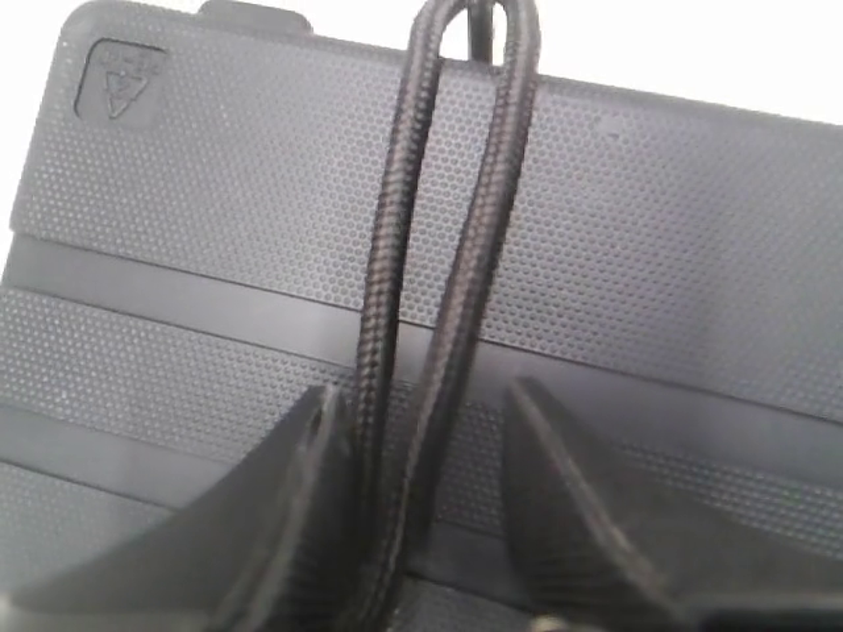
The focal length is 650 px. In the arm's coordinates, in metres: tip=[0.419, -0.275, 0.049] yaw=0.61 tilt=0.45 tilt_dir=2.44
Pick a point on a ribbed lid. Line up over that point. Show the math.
Ribbed lid: pixel (659, 250)
Where the gripper would land: (436, 445)
Offset right in the picture ≈ 0.046 m
Offset up in the picture ≈ 0.041 m
Picture right, in the arm's axes = (cos(yaw), sin(yaw)) = (cos(0.61), sin(0.61)) = (0.820, 0.573)
Picture up, in the arm's axes = (-sin(yaw), cos(yaw)) = (-0.573, 0.820)
Move = offset right × picture right + offset up × picture up = 0.046 × (0.820, 0.573) + 0.041 × (-0.573, 0.820) = (0.014, 0.060) m
New position = tip + move = (0.419, -0.275) + (0.014, 0.060) = (0.433, -0.215) m
Distance to move = √(0.014² + 0.060²) = 0.062 m
Lined up before the move (within 0.02 m)? 0.062 ≥ 0.02, so no
